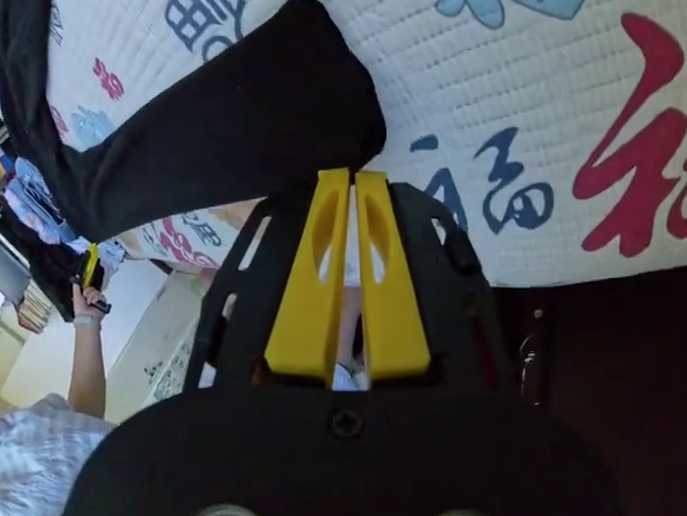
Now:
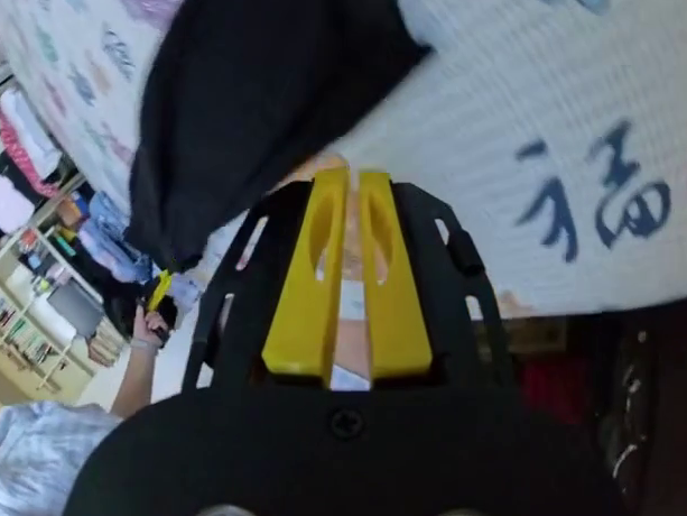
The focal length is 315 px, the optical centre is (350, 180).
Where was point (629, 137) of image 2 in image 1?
[514, 141]
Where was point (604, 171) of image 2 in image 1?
[490, 168]
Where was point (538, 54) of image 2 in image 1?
[433, 60]
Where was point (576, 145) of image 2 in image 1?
[465, 143]
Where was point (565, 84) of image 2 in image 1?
[456, 89]
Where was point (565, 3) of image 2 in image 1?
[463, 18]
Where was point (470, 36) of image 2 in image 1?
[372, 38]
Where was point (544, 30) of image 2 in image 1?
[441, 40]
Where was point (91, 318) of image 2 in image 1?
[18, 282]
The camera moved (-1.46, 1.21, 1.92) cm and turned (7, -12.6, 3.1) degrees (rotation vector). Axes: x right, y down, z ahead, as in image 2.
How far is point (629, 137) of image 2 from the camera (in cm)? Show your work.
Match in image 1: (514, 141)
Lens distortion: too large to triangulate
Depth ≈ 11.7 cm
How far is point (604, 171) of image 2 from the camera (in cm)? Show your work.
Match in image 1: (490, 168)
Lens distortion: too large to triangulate
Depth ≈ 13.4 cm
